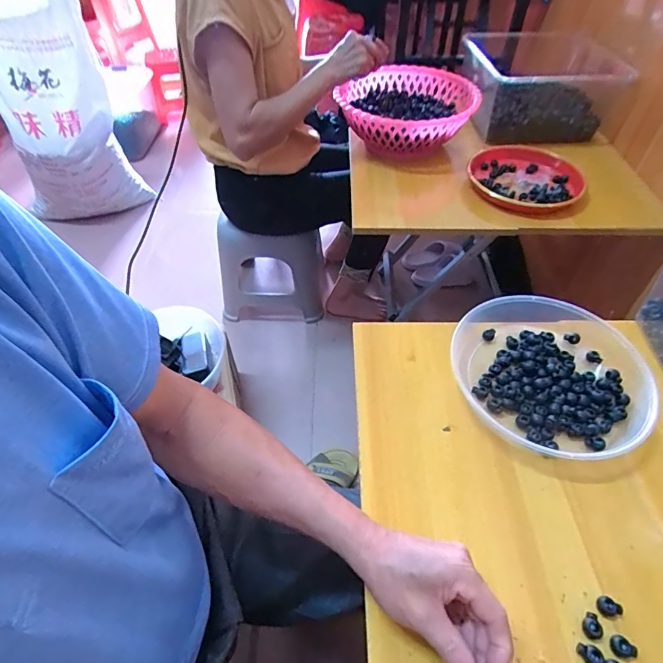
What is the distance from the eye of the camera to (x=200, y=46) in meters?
0.72

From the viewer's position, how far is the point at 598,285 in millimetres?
1314

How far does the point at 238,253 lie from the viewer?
1.16 metres

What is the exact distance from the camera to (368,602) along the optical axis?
0.38 metres

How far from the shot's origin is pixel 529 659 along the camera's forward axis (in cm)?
35.5

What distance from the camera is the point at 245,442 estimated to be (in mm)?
404

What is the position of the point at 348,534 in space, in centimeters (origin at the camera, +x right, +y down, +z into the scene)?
(1.4, 17.7, 36.3)

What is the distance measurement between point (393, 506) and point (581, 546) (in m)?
0.19

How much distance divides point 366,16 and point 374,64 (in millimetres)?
2000

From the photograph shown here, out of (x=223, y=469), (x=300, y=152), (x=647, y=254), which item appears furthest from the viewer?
(x=647, y=254)

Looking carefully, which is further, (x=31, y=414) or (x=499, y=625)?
(x=499, y=625)

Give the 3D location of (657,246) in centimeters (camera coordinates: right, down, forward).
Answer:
(86.1, -22.4, 110.3)

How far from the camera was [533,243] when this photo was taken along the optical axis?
131.8 centimetres

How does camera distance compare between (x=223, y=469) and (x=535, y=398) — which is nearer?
(x=223, y=469)

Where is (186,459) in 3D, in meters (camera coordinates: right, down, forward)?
(-0.137, 0.121, 0.395)

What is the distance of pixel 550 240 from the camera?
1.27m

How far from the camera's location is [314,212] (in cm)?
105.3

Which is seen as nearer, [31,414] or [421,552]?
[31,414]

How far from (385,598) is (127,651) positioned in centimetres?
19.2

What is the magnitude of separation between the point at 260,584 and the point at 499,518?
28.0 cm

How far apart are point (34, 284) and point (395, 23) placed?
2492mm

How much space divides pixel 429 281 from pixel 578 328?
82.3 centimetres

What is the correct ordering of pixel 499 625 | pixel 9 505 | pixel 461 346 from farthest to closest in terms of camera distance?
pixel 461 346, pixel 499 625, pixel 9 505
